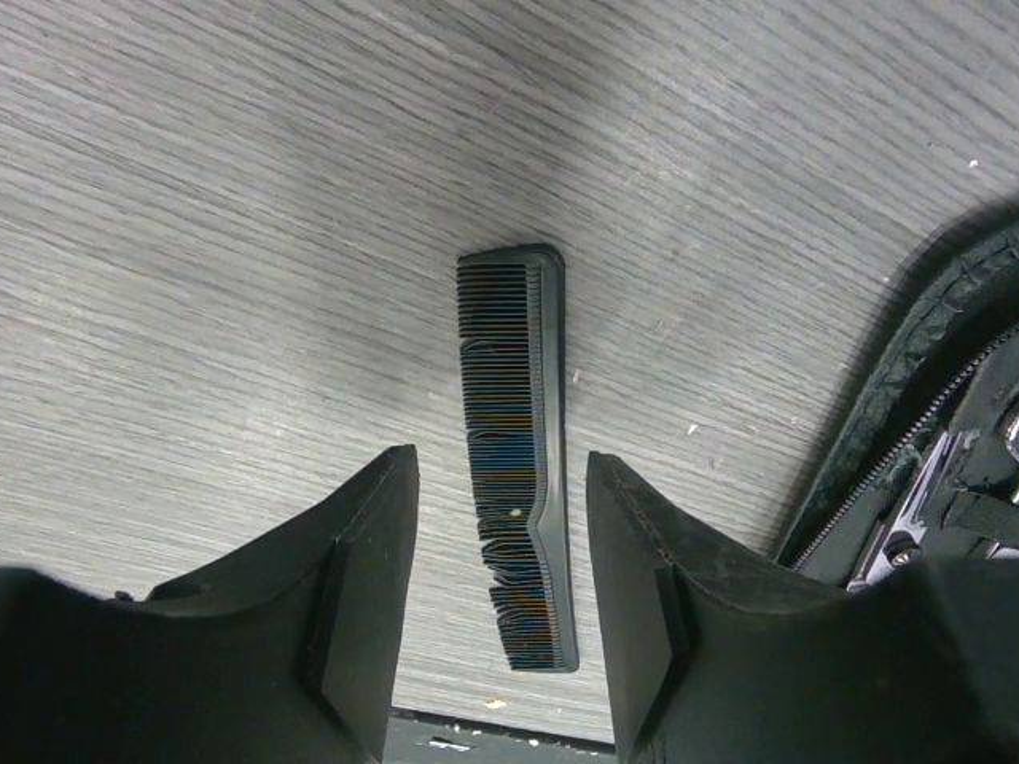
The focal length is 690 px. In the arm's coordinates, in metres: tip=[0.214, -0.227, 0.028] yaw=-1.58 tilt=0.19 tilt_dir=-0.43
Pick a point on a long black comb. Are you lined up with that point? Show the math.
Long black comb: at (513, 295)
Spot straight below the gripper: (493, 432)
Error right in the picture: about 0.004 m
Error up in the picture: about 0.036 m
Picture right, in the arm's axes = (cos(yaw), sin(yaw)) = (cos(-1.58), sin(-1.58)) = (-0.009, -1.000)
Picture up, in the arm's axes = (-sin(yaw), cos(yaw)) = (1.000, -0.009)
Move = error right * picture right + error up * picture up = 0.004 * (-0.009, -1.000) + 0.036 * (1.000, -0.009) = (0.036, -0.004) m
Goal = tip + move = (0.214, -0.227) + (0.036, -0.004) = (0.250, -0.231) m
Length of the move = sqrt(0.036^2 + (-0.004)^2) = 0.036 m
Lined up (within 0.02 m)? 0.036 >= 0.02, so no
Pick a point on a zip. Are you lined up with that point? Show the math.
Zip: at (940, 401)
Spot straight below the gripper: (493, 432)
Error right in the picture: about 0.092 m
Error up in the picture: about 0.016 m
Picture right, in the arm's axes = (cos(yaw), sin(yaw)) = (cos(-1.58), sin(-1.58)) = (-0.009, -1.000)
Picture up, in the arm's axes = (-sin(yaw), cos(yaw)) = (1.000, -0.009)
Move = error right * picture right + error up * picture up = 0.092 * (-0.009, -1.000) + 0.016 * (1.000, -0.009) = (0.015, -0.092) m
Goal = tip + move = (0.214, -0.227) + (0.015, -0.092) = (0.229, -0.319) m
Length of the move = sqrt(0.015^2 + (-0.092)^2) = 0.093 m
Lined up (within 0.02 m)? 0.093 >= 0.02, so no
